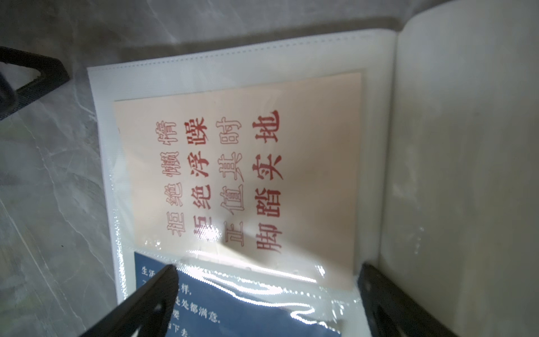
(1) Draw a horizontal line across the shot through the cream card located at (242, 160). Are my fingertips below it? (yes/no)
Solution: Yes
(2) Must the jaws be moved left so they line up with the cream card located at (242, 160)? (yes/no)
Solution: Yes
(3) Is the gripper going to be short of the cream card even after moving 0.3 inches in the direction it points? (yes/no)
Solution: Yes
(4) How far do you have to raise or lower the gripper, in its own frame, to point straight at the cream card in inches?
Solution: Up: 2.0 inches
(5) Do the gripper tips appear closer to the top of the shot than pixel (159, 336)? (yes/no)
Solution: Yes
